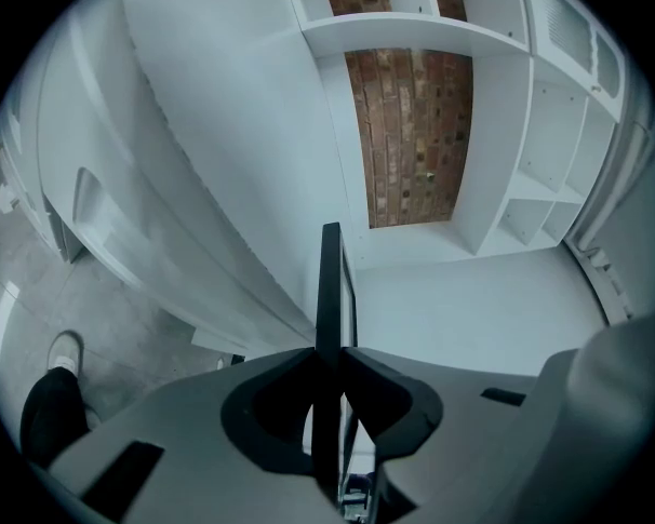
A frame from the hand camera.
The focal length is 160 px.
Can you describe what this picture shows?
A wide-angle view past a grey and black gripper shows white shelving with brickwork behind it, a large white surface, and a person's foot on a grey tiled floor.

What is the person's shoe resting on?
The grey floor

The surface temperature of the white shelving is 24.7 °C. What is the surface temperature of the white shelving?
The surface temperature of the white shelving is 24.7 °C.

Of the spot at pixel (424, 260) and the spot at pixel (410, 212), which sits deeper in the scene? Tell me briefly.
That would be the spot at pixel (410, 212).

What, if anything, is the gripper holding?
The gripper does not appear to be holding any object.

What's the distance from my viewpoint to the brick wall near (409, 129)? Tell me briefly.
Looks like 49.2 cm.

